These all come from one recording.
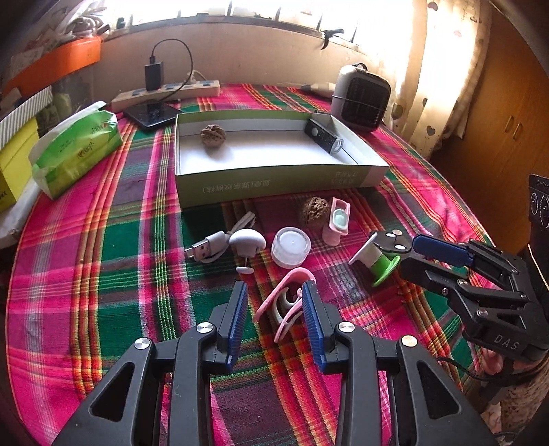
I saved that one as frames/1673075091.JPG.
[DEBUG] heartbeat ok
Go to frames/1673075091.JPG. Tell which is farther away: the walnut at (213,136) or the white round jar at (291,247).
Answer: The walnut.
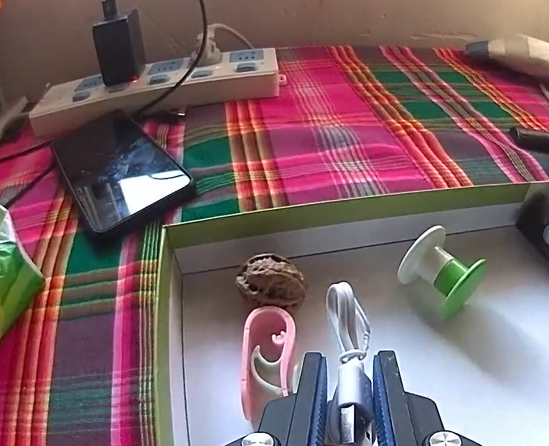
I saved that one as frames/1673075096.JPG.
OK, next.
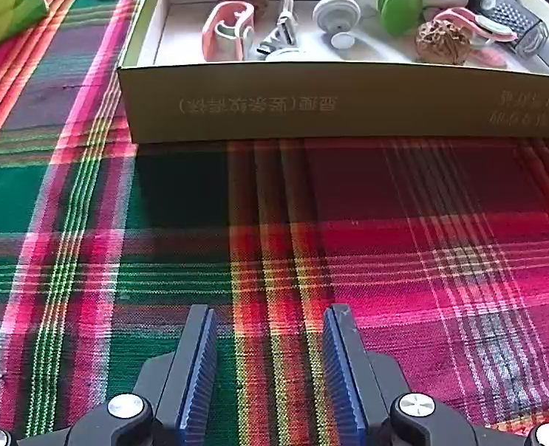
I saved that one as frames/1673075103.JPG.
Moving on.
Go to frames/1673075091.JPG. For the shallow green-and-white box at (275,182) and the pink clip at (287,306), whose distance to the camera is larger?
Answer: The shallow green-and-white box.
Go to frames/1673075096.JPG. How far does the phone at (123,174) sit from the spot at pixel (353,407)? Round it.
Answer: 0.23 m.
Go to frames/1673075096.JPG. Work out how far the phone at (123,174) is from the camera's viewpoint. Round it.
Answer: 0.27 m.
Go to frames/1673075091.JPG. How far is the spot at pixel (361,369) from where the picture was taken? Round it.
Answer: 0.05 m.
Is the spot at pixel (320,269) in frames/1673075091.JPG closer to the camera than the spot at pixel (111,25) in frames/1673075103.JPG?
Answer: Yes.
